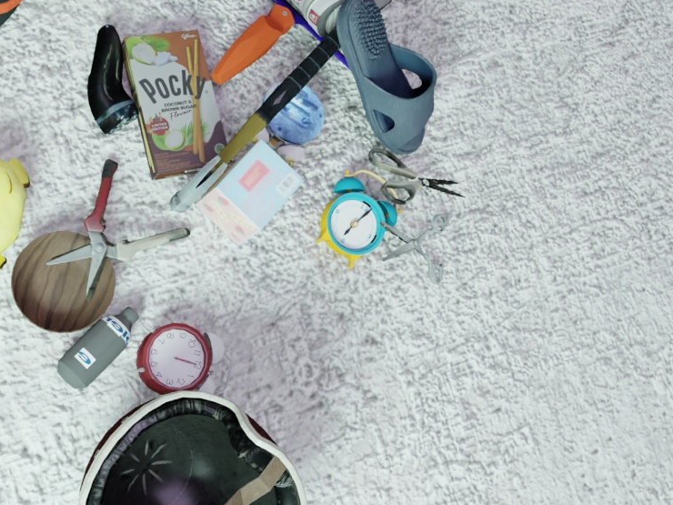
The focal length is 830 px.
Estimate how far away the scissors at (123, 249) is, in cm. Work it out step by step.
Edges: (46, 264), (189, 231)
Actual size across the line of sight ~ 17.7 cm
Size in the image = sqrt((189 - 46)**2 + (264 - 231)**2) = 147 px
Depth = focal length * actual size / size in the image = 830 * 17.7 / 147 = 99.9 cm
